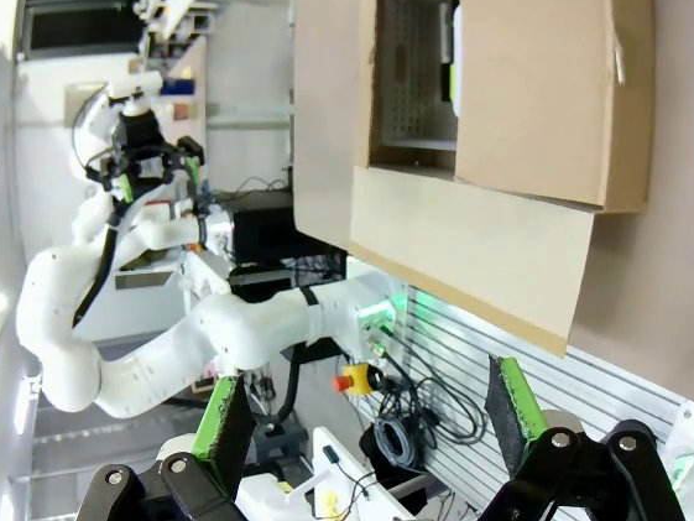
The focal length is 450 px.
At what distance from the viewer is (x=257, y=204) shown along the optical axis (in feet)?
5.078

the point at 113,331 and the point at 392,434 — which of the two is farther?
the point at 113,331

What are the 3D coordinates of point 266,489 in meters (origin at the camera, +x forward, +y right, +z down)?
(0.998, -0.201, 0.565)

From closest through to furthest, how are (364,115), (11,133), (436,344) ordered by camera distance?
(364,115)
(436,344)
(11,133)

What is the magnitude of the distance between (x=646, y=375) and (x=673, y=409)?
113 millimetres

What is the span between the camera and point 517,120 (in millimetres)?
343

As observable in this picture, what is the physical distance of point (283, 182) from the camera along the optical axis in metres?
2.248

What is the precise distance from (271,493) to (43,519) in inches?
90.91

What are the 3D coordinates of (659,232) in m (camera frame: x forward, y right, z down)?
(0.341, 0.287, -0.028)

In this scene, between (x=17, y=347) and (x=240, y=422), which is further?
(x=17, y=347)

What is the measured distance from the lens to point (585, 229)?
30.1cm

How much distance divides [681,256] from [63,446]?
3566 mm

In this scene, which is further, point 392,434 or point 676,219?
point 392,434

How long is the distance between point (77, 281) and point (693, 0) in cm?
83.7

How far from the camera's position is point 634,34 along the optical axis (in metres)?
0.278

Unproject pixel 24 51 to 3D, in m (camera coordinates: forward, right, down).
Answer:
(2.115, -2.078, -1.357)

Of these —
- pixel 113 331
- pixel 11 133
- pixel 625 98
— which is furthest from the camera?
pixel 113 331

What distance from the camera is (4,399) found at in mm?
2031

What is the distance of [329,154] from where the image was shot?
0.789 meters

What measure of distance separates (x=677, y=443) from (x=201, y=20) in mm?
2774

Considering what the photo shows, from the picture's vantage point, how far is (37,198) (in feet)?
8.257

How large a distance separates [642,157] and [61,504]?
3256 mm

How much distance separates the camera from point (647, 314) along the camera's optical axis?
14.01 inches
